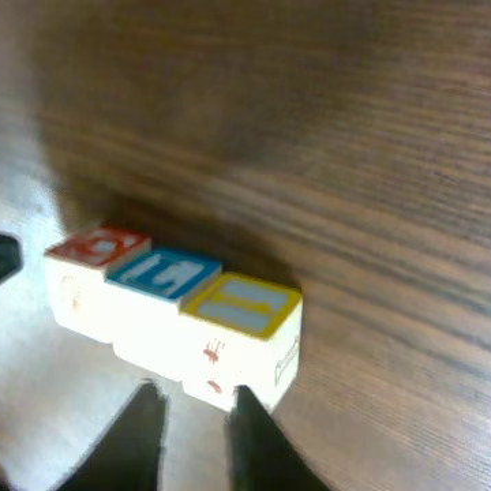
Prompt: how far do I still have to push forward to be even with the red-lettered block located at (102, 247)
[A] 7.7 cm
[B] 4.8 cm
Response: A

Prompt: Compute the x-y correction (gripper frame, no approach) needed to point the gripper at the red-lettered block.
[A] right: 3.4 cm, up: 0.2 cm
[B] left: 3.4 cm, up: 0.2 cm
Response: B

